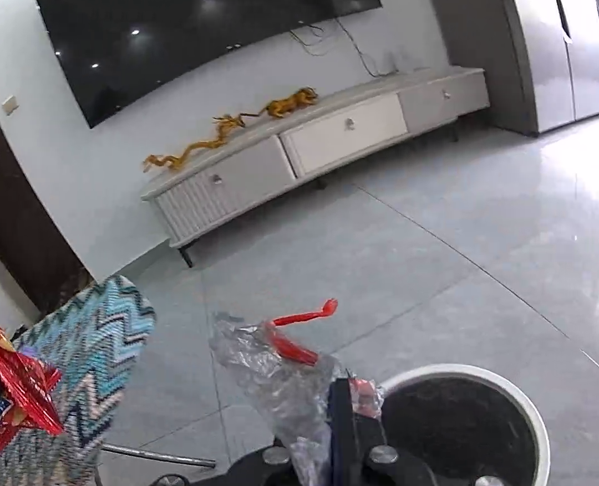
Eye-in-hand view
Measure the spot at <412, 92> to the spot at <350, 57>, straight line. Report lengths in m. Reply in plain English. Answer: The spot at <412, 92> and the spot at <350, 57> are 0.39 m apart.
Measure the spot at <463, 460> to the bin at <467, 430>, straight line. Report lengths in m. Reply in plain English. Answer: The spot at <463, 460> and the bin at <467, 430> are 0.06 m apart.
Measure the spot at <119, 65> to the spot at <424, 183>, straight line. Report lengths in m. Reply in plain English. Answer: The spot at <119, 65> and the spot at <424, 183> are 1.47 m apart.
